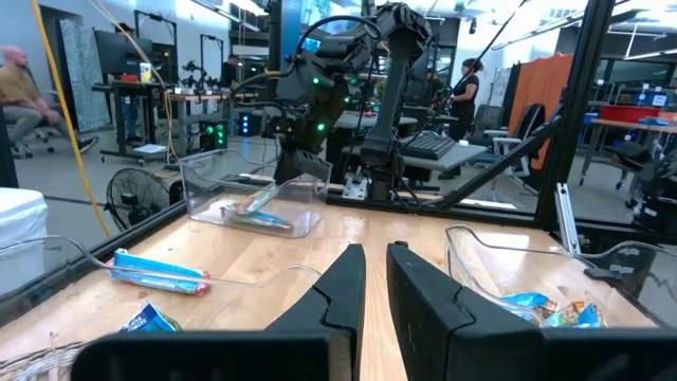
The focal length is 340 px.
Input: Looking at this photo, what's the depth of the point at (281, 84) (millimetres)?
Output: Depth: 504 mm.
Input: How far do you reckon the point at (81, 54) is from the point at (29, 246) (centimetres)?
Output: About 344.8 cm apart.
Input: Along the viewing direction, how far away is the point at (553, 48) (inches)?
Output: Roughly 167.7 in from the viewpoint.
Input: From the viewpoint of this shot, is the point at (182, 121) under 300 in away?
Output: yes
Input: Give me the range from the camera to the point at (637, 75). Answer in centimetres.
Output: 441.0 cm, roughly.
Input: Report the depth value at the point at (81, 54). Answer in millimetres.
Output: Maybe 3738 mm.
